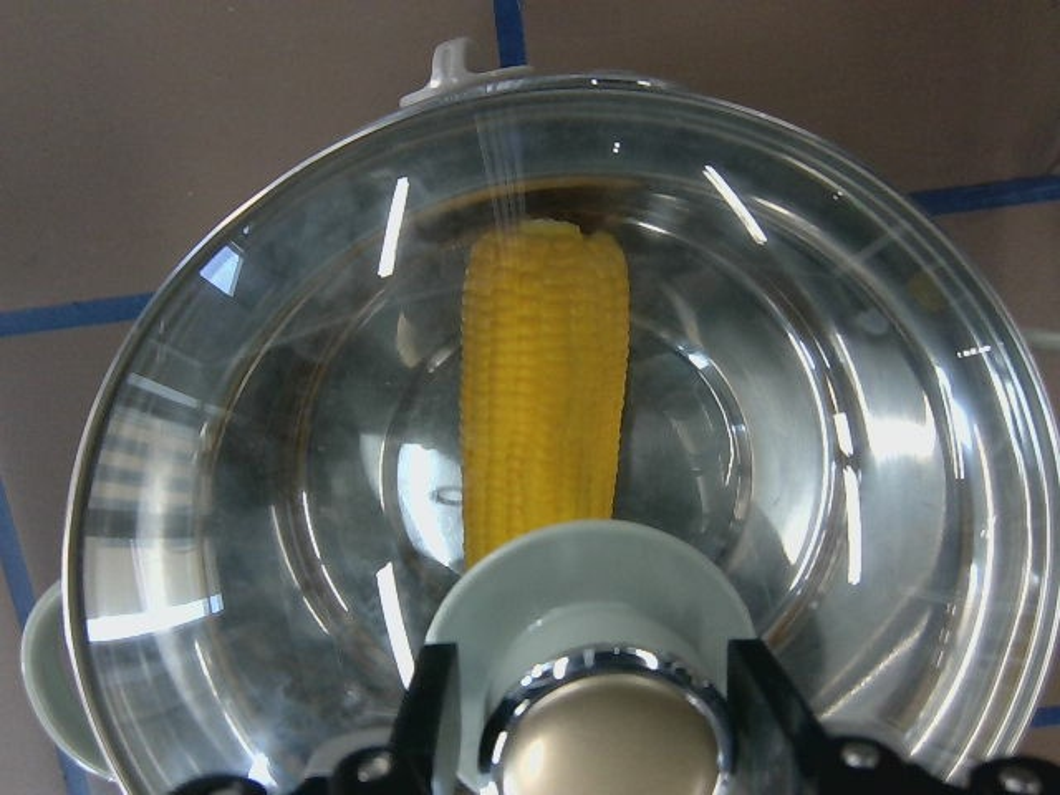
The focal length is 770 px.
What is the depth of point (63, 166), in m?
0.295
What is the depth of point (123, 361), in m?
0.169
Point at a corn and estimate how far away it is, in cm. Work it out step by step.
Position in the image: (547, 289)
Opposite edges: (460, 392), (623, 395)
Apparent span = sqrt((623 - 460)^2 + (395 - 392)^2) = 163 px
Physical span: about 5.0 cm
Depth = focal length * physical span / apparent span = 770 * 5.0 / 163 = 23.6 cm
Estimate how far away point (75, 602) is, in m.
0.182
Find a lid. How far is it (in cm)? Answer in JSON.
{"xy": [837, 429], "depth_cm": 25.9}
